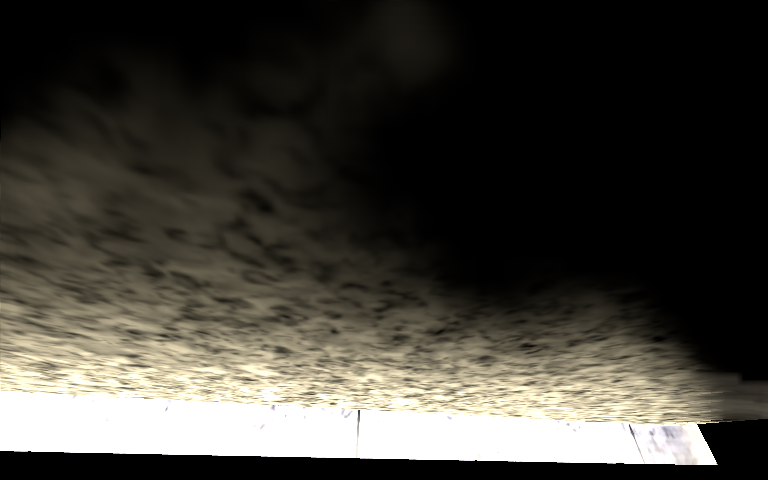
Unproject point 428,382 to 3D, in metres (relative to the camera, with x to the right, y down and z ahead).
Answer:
(0.100, 0.320, 0.665)

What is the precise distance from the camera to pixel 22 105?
14.7 centimetres

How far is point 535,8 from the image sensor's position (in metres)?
0.112

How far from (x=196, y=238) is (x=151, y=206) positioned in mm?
39

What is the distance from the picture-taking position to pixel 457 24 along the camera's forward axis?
4.59 inches

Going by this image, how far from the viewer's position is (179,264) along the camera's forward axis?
26.8cm

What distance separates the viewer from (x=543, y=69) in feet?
0.425

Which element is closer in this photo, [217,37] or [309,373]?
[217,37]

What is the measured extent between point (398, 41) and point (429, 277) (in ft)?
0.657

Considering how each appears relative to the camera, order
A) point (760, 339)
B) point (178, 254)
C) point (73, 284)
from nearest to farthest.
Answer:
point (178, 254)
point (73, 284)
point (760, 339)

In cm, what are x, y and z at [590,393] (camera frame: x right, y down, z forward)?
(51.5, 38.3, 73.9)

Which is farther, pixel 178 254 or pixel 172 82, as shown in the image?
pixel 178 254

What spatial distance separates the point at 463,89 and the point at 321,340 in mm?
393

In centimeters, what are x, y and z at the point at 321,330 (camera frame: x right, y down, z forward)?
(-8.5, 12.3, 40.3)

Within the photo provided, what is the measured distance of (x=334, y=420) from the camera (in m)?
1.028

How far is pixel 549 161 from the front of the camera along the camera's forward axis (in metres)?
0.169

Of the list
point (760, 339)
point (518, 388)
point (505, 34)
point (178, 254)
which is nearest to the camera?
point (505, 34)

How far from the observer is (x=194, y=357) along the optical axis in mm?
526

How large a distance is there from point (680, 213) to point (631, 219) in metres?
0.029

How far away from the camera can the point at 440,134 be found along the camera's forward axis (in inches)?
6.16

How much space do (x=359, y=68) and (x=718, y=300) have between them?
424mm

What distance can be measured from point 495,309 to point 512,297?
0.033 metres

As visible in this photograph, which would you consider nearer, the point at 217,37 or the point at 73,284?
the point at 217,37
